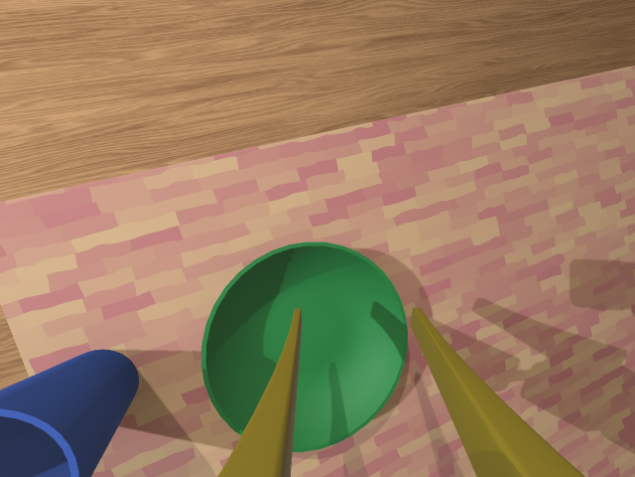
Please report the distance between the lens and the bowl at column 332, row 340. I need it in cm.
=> 21.5 centimetres.
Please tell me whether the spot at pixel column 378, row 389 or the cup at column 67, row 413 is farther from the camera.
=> The spot at pixel column 378, row 389.
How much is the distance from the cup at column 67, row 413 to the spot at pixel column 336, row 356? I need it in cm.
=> 16.9 centimetres.
